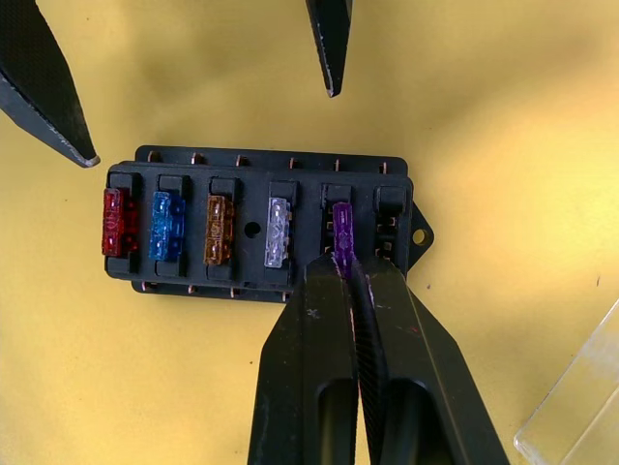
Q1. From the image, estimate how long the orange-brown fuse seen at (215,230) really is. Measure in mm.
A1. ~21 mm

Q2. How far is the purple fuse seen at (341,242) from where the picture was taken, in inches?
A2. ~4.2 in

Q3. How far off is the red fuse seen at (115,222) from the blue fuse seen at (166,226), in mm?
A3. ~16 mm

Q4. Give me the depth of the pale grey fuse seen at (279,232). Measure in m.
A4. ~0.112 m

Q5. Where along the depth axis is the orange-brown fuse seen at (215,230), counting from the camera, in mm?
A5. ~114 mm

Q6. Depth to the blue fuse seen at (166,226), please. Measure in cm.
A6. ~11.4 cm

